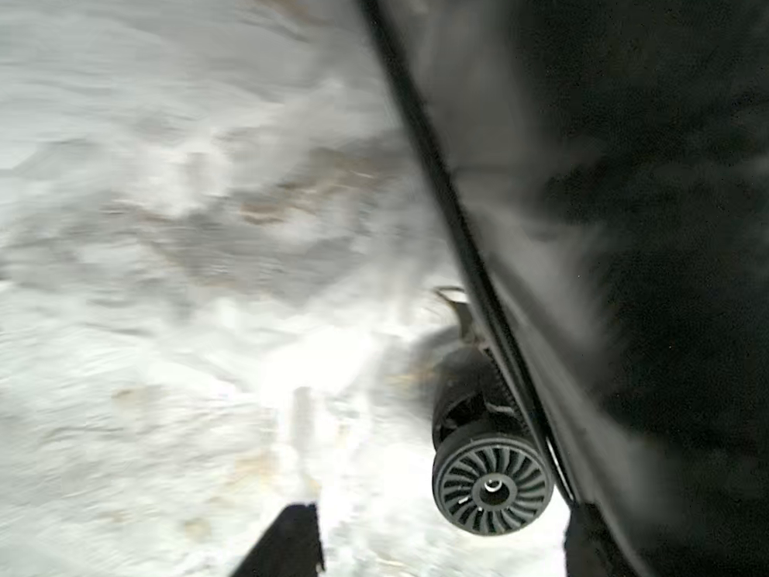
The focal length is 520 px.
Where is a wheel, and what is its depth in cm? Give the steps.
Location: (491, 484)
Edges: (465, 426), (509, 532)
Size in the image = sqrt((509 - 465)^2 + (532 - 426)^2) = 115 px
True size: about 4.6 cm
Depth = focal length * true size / size in the image = 520 * 4.6 / 115 = 20.8 cm
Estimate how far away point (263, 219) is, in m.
0.245
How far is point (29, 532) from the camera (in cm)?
26.6
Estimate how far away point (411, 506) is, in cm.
26.7
